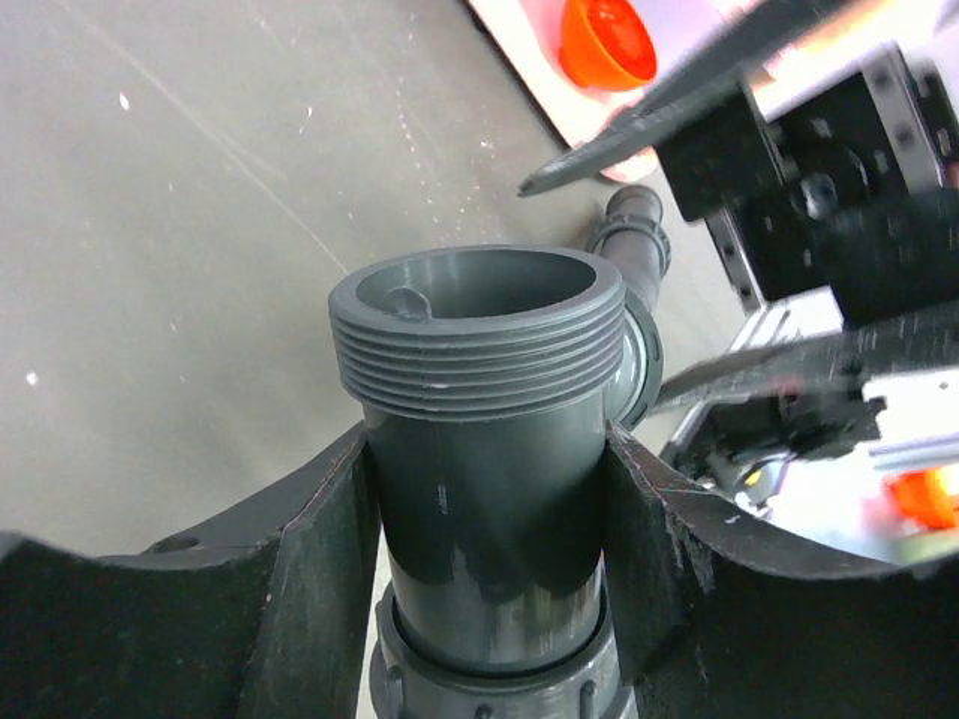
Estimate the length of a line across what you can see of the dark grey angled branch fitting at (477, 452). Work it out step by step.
Physical size ≈ 9.2 cm
Edge pixels: (477, 247), (477, 674)
Apparent size = 674 − 247 = 427 px
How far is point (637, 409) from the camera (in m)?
0.210
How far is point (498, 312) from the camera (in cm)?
13.4
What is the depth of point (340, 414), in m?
0.341
